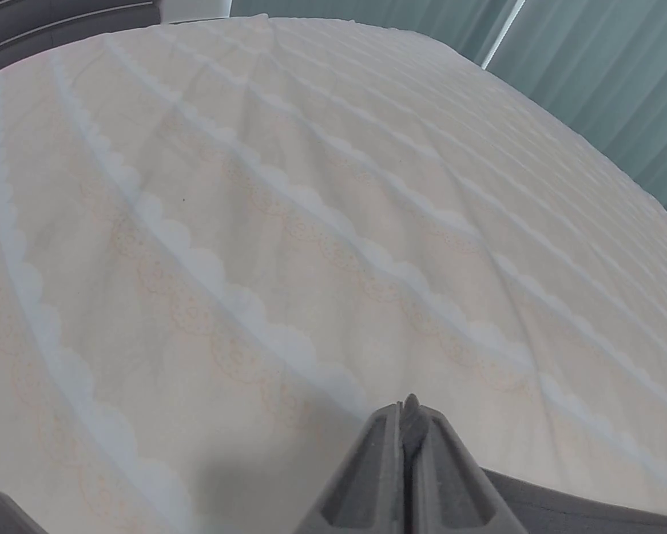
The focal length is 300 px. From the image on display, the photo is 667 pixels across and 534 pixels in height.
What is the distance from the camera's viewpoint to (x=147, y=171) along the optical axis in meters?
0.18

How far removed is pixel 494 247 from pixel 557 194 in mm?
222

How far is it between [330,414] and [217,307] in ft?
0.23

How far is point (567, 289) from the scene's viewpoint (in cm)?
20.9

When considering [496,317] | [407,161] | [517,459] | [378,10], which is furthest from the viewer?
[378,10]

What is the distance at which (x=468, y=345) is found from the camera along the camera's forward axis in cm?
15.6

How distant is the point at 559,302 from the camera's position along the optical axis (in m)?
0.20

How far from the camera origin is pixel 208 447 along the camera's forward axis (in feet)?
0.34

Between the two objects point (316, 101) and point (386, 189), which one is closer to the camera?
point (386, 189)

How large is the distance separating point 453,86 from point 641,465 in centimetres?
64.5

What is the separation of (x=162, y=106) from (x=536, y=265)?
35.1cm

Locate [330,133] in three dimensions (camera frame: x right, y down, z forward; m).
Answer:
(-0.006, -0.119, 0.255)

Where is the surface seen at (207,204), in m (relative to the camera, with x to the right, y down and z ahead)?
(-0.076, -0.036, 0.174)

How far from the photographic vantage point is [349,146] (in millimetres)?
249

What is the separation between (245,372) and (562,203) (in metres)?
0.41

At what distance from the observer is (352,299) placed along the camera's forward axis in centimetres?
15.9

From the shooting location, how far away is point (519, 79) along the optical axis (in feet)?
3.09

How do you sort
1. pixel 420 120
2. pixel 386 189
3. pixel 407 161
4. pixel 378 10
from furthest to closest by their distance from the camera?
1. pixel 378 10
2. pixel 420 120
3. pixel 407 161
4. pixel 386 189

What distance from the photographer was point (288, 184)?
20.1 centimetres

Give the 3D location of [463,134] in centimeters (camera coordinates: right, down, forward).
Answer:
(16.4, -17.6, 34.3)

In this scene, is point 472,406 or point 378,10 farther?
point 378,10

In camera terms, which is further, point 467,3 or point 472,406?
point 467,3

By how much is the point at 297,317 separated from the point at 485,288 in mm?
129
